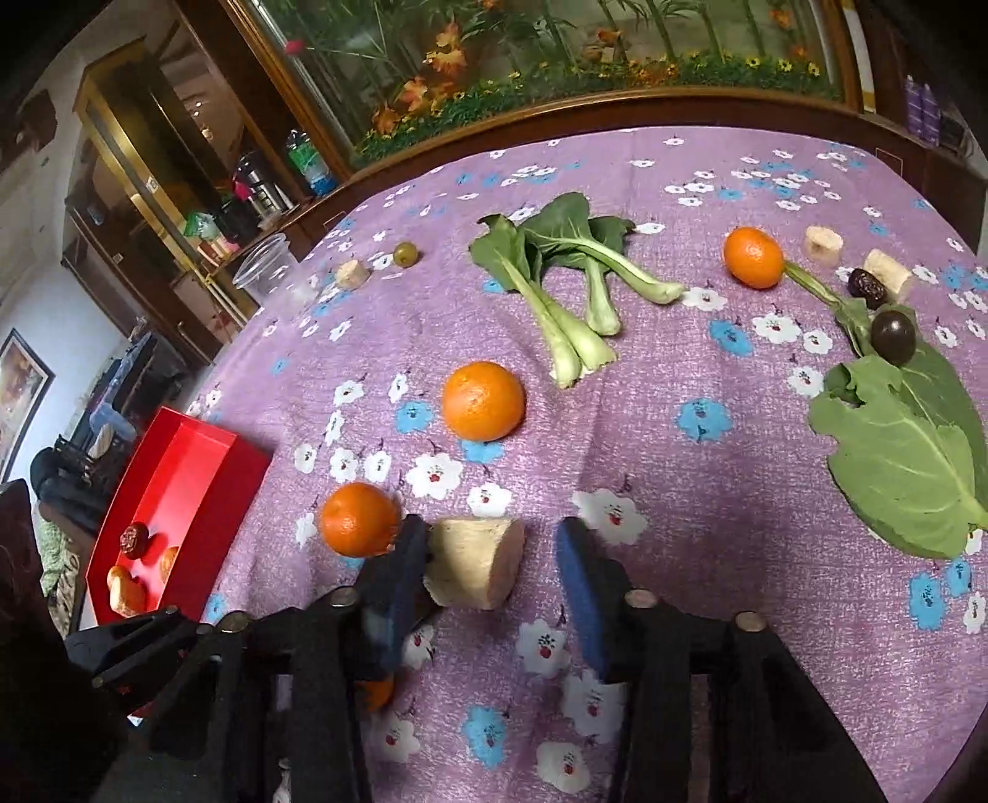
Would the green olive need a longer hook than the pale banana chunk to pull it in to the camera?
Yes.

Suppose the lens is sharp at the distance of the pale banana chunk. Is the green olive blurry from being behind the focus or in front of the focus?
Behind the focus.

